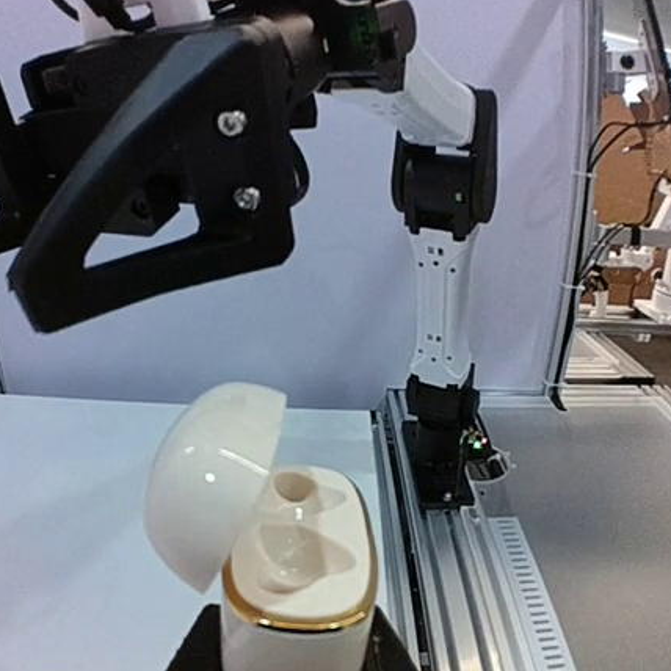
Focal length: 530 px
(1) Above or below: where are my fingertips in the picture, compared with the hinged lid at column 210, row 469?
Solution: below
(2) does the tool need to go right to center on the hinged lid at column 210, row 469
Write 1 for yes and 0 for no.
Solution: 0
